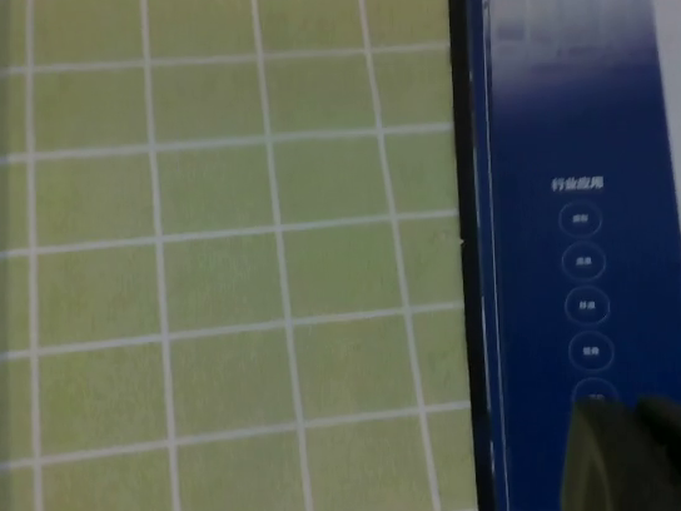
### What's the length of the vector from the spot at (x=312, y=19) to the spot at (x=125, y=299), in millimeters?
160

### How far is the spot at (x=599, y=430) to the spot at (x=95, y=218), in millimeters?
268

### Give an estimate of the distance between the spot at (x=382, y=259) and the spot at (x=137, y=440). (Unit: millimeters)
126

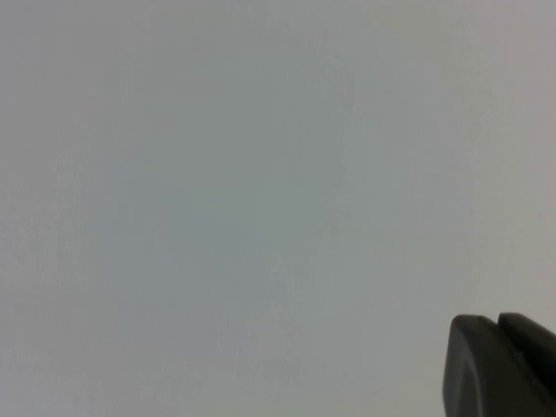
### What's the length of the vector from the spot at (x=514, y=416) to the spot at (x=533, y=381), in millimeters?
12

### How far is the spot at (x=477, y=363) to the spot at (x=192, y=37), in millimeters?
344

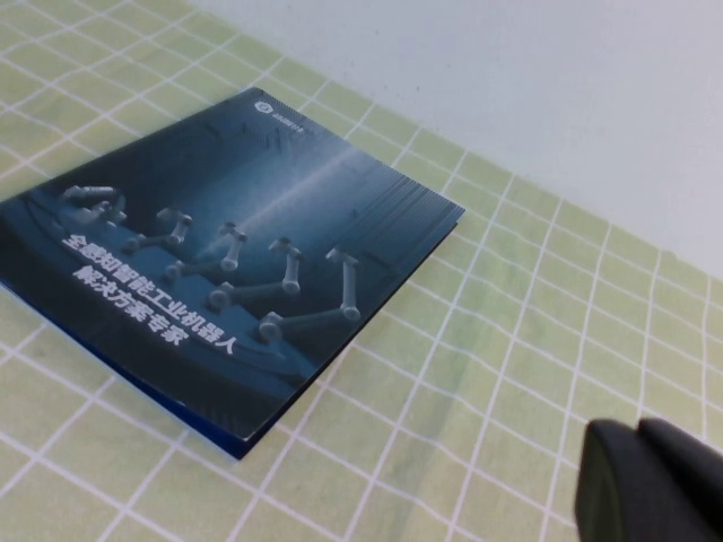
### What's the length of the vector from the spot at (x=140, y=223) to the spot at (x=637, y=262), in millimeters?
421

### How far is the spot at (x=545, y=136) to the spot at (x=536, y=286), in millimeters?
159

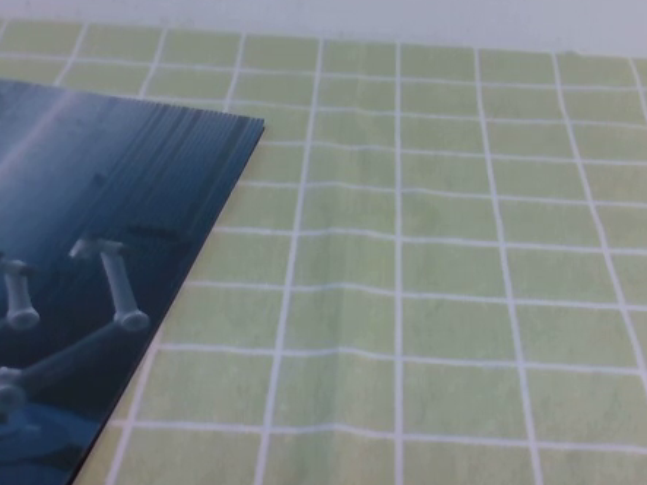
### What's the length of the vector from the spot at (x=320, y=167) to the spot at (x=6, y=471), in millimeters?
225

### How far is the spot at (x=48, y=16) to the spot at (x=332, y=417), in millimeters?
379

